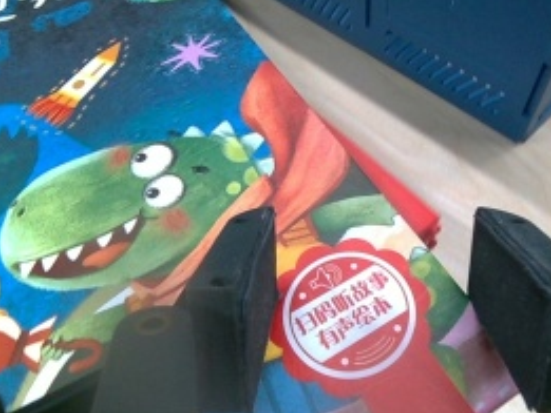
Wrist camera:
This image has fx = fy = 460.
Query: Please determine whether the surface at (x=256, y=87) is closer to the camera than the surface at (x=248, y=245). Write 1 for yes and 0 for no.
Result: 0
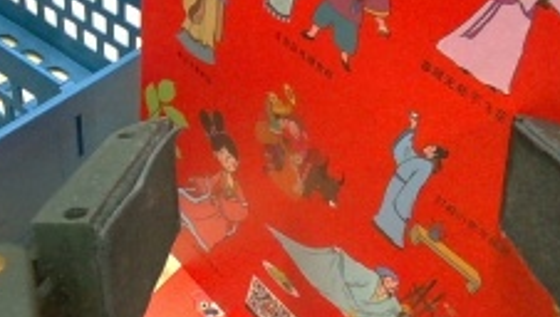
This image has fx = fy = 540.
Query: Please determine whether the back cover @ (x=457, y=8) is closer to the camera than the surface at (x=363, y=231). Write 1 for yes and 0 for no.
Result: 1
